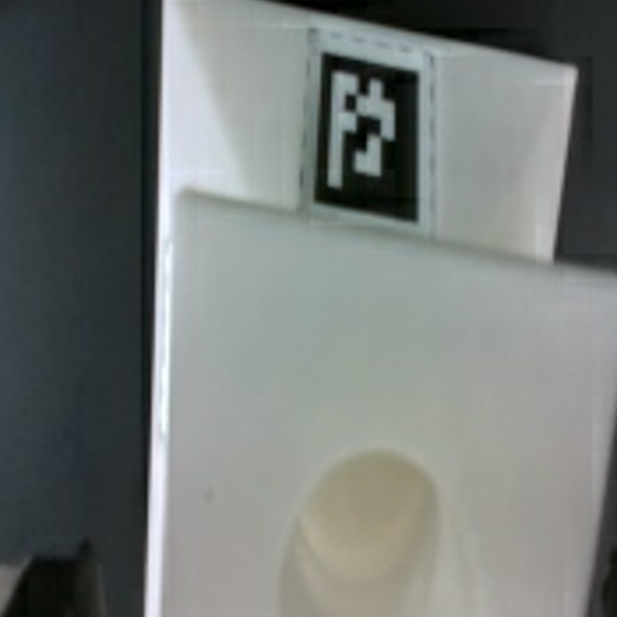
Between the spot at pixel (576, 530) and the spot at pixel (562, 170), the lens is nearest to the spot at pixel (576, 530).
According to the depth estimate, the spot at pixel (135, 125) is thirteen centimetres from the camera.
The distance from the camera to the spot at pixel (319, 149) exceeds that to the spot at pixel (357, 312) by five centimetres.
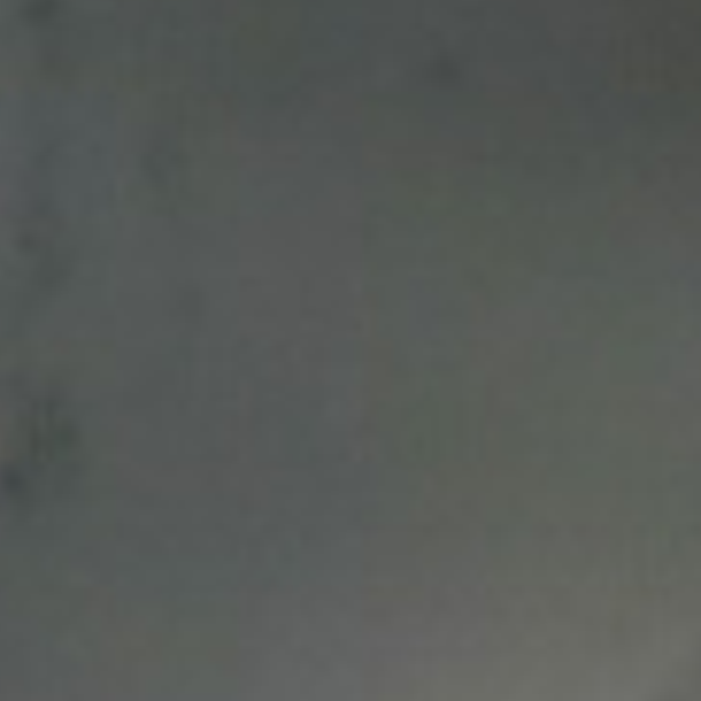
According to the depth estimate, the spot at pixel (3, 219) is eighteen centimetres from the camera.
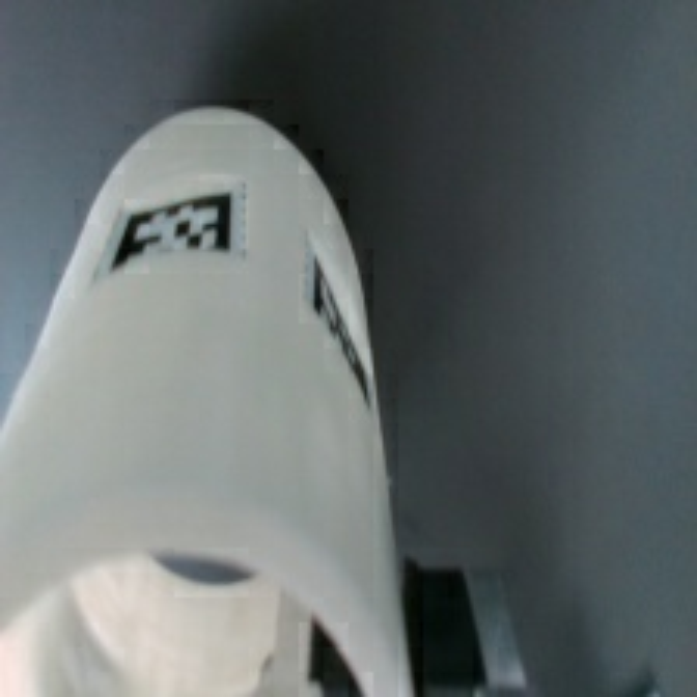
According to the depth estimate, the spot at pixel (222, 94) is fifteen centimetres from the camera.
